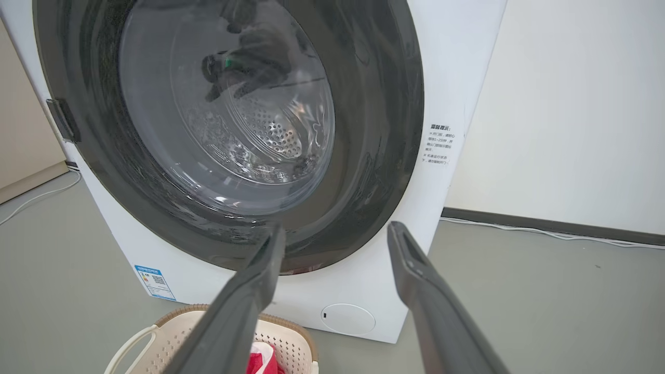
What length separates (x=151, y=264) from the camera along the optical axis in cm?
52.5

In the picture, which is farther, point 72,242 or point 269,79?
point 72,242

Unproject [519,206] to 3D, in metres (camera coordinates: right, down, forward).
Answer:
(0.585, 0.063, 0.785)

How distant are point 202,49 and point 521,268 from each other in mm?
871

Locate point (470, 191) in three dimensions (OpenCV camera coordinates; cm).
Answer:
(43.4, 1.7, 79.5)

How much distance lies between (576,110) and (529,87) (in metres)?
0.136

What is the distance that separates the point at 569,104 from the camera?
609 mm

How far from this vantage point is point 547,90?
1.984ft

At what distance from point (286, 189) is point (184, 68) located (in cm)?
20.9

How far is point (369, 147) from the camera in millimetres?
265

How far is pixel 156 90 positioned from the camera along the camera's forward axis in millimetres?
347

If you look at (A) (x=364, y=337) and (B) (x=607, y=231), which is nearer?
(A) (x=364, y=337)

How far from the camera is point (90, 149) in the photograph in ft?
1.179

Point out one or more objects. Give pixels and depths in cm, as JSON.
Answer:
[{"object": "laundry basket", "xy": [291, 343], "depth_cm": 42.3}]

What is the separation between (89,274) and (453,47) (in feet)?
3.191

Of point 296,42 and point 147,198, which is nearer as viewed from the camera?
point 296,42

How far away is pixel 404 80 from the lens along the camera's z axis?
0.225 metres

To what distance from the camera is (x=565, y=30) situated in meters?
0.534
